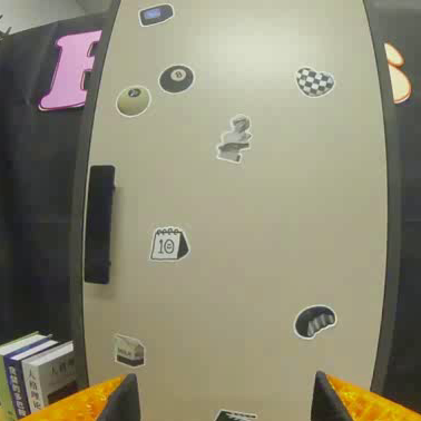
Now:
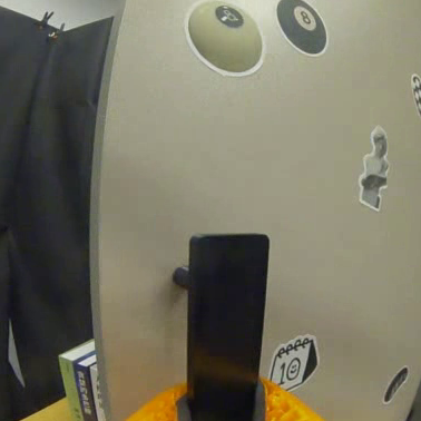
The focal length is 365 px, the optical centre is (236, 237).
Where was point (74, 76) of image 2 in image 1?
[13, 79]
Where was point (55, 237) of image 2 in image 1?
out of view
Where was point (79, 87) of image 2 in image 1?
[17, 98]
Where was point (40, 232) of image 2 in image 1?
out of view
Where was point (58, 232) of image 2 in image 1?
out of view
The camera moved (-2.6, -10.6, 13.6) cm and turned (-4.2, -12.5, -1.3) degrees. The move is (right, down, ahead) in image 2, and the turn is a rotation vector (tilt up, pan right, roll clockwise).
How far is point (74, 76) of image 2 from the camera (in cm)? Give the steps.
Match in image 1: (13, 79)
Lens distortion: too large to triangulate
Estimated depth ≈ 85.5 cm
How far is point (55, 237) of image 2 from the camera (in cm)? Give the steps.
Match in image 1: out of view, so can't triangulate
Estimated depth ≈ 86.5 cm
